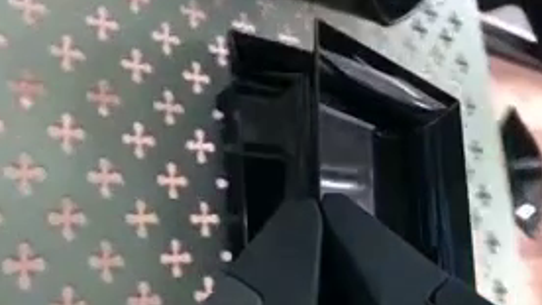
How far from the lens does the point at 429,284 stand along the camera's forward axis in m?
0.074

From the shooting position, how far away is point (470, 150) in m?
0.223

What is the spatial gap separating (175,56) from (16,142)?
0.042 metres

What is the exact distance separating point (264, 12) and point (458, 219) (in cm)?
7.2

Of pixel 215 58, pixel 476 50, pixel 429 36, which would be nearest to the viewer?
pixel 215 58

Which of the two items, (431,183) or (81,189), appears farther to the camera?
(431,183)

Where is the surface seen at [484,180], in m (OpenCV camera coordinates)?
(0.074, 0.009, 0.224)

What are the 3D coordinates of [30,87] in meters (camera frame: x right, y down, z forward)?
(-0.044, -0.012, 0.115)

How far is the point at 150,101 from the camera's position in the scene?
0.134m

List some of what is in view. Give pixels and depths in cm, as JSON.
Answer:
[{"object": "small square plate", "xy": [366, 142], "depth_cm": 16.1}]

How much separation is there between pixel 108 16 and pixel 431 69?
0.395 feet

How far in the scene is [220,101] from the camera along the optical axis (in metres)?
0.147

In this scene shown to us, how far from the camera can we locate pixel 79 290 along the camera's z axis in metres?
0.115

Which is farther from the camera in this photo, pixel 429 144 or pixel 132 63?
pixel 429 144

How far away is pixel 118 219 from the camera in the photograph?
123mm

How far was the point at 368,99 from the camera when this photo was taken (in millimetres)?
152

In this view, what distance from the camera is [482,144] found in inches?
8.99
